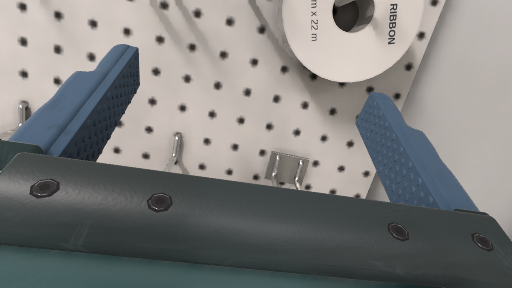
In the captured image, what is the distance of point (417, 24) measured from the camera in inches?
7.76

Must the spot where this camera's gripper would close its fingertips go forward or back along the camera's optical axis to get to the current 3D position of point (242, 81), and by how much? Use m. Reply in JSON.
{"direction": "forward", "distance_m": 0.105}

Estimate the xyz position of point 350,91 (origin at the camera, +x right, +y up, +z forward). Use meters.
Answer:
(0.081, 0.045, 0.262)

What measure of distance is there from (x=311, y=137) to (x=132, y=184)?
227mm

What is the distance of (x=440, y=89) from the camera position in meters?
0.29

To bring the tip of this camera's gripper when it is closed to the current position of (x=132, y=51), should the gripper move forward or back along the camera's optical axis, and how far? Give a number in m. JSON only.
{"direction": "back", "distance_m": 0.019}

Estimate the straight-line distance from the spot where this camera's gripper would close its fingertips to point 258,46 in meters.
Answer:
0.11

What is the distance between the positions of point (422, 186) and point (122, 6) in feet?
0.77

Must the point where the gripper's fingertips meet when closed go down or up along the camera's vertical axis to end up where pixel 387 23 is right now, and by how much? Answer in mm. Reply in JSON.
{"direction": "up", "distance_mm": 50}

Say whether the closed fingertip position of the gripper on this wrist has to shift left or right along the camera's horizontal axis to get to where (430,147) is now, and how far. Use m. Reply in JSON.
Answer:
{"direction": "right", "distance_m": 0.068}

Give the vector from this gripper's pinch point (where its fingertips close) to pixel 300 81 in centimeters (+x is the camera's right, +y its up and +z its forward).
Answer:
(3.7, 2.5, 10.7)

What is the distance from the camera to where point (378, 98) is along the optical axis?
0.15 m

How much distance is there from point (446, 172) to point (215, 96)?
0.19 meters

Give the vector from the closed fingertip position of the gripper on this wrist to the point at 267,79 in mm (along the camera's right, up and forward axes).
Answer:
(9, 26, 105)

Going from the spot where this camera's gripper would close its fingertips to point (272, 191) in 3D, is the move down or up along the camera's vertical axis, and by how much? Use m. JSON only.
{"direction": "down", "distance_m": 0.038}

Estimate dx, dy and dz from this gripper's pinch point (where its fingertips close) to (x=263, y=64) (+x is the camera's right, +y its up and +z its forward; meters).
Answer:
(0.006, 0.038, 0.101)

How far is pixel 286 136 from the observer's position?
274mm

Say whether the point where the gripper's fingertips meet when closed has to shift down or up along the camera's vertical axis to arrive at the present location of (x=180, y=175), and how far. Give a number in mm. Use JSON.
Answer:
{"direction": "down", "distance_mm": 34}

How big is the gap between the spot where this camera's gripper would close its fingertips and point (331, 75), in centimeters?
7.6

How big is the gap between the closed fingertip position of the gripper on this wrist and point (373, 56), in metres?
0.10
